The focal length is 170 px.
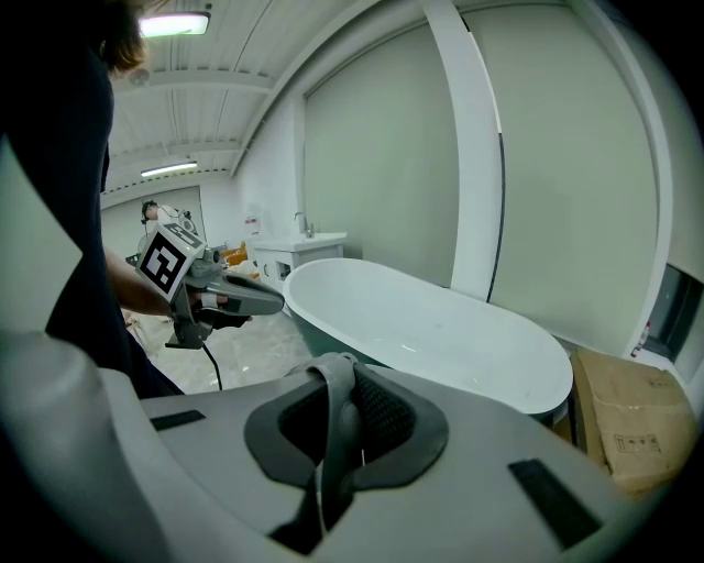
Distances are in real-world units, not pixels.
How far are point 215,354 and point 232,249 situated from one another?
12.440 ft

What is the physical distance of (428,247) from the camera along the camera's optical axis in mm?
982

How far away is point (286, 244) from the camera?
1007mm

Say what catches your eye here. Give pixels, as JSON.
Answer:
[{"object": "mat", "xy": [333, 412]}]

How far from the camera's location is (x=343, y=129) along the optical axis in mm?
1104

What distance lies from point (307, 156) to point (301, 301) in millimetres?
1623

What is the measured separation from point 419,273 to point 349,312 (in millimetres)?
541

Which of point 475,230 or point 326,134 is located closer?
point 475,230

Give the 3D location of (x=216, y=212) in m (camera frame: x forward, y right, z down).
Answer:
(3.374, -3.477, -1.795)

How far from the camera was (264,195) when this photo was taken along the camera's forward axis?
2138 millimetres

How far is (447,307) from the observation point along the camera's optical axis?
0.802m

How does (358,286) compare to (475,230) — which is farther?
(358,286)

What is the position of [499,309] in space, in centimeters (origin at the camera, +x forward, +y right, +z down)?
(63.8, 71.5, 13.0)

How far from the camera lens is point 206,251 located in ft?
0.569

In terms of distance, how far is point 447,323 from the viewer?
0.799m

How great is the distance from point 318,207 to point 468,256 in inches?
55.94

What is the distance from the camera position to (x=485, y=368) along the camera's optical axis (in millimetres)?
591

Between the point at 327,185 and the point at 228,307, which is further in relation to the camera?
the point at 327,185
